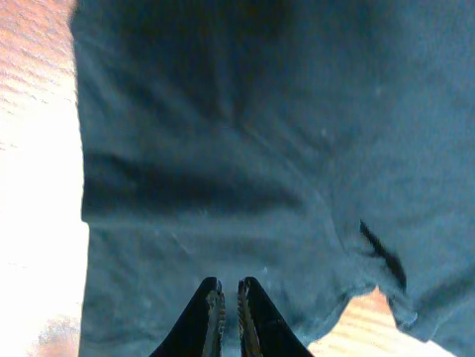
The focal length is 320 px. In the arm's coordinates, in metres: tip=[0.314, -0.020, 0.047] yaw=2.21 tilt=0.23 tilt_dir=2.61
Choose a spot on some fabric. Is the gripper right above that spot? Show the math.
Fabric: pixel (313, 132)
Going straight down, the gripper lands at: (204, 212)
Error right in the picture ≈ 0.048 m
Error up in the picture ≈ 0.035 m
Picture right, in the arm's axes = (cos(yaw), sin(yaw)) = (cos(2.21), sin(2.21)) = (-0.597, 0.803)
Picture up, in the arm's axes = (-sin(yaw), cos(yaw)) = (-0.803, -0.597)
Move = error right * picture right + error up * picture up = 0.048 * (-0.597, 0.803) + 0.035 * (-0.803, -0.597) = (-0.057, 0.018) m
Target = tip + move = (0.314, -0.020) + (-0.057, 0.018) = (0.257, -0.002) m
Length of the move = sqrt((-0.057)^2 + 0.018^2) = 0.060 m
Lined up (within 0.02 m)? 0.060 >= 0.02, so no
